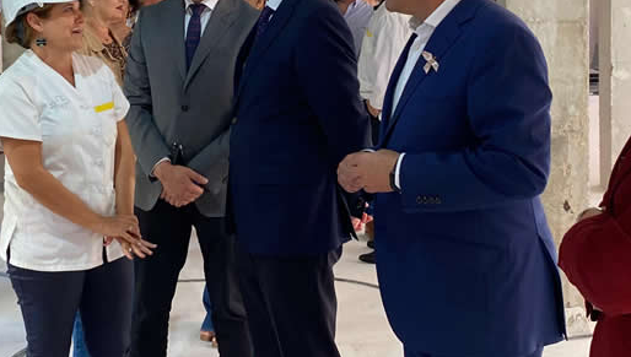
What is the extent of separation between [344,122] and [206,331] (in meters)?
2.79

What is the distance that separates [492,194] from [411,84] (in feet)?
1.19

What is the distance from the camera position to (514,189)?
259 centimetres

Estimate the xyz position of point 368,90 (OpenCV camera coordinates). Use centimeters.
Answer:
(32, -53, 702)

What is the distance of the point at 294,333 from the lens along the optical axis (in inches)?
135

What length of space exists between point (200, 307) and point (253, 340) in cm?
282

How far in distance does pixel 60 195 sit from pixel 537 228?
5.00 feet

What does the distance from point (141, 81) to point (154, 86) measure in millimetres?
149

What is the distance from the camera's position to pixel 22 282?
357 centimetres

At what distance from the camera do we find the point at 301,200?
338cm

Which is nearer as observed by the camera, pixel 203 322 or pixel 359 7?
pixel 203 322

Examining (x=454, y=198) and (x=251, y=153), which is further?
(x=251, y=153)

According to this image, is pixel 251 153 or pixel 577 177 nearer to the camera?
pixel 251 153

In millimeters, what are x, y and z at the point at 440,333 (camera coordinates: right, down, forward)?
(283, 353, 2666)

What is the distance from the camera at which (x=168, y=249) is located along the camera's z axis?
4450 mm

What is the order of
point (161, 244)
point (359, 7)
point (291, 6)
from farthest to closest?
point (359, 7), point (161, 244), point (291, 6)

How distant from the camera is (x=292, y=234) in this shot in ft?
11.1

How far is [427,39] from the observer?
2.77 m

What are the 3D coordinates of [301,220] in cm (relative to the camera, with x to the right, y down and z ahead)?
(-4, 12, 338)

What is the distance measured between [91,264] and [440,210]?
1.40 m

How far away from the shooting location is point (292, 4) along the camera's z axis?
3402 millimetres

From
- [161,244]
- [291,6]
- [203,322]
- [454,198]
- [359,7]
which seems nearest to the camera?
[454,198]

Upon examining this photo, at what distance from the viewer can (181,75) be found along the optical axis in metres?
4.38
